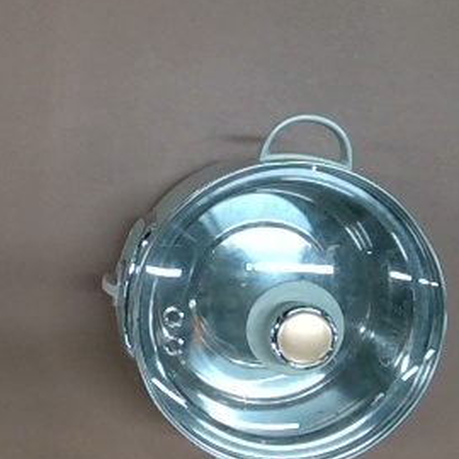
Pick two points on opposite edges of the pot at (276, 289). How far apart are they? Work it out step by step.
Physical size ≈ 24.3 cm
Opposite edges: (149, 390), (419, 229)
Size in the image = √((419 − 149)² + (390 − 229)²) = 314 px
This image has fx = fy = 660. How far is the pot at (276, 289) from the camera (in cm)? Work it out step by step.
Depth = focal length × physical size / size in the image = 660 × 24.3 / 314 = 51.1 cm
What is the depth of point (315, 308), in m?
0.453
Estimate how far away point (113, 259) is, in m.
0.628
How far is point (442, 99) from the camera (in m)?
0.613
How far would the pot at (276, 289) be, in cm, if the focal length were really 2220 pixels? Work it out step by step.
Depth = focal length × physical size / size in the image = 2220 × 24.3 / 314 = 171.8 cm
